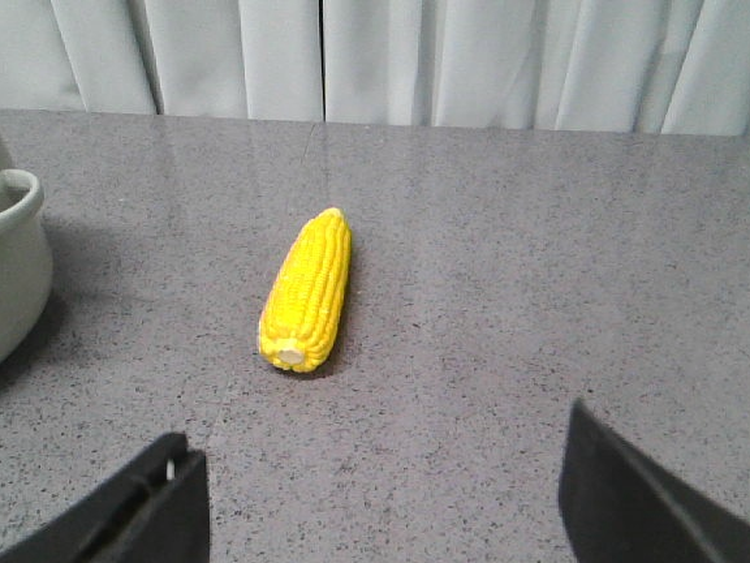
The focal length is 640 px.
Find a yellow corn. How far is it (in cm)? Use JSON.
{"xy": [301, 313], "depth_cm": 40.7}
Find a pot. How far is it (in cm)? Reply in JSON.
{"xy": [3, 254], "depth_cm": 38.7}
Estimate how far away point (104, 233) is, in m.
0.559
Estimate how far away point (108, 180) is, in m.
0.635
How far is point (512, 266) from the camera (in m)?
0.529
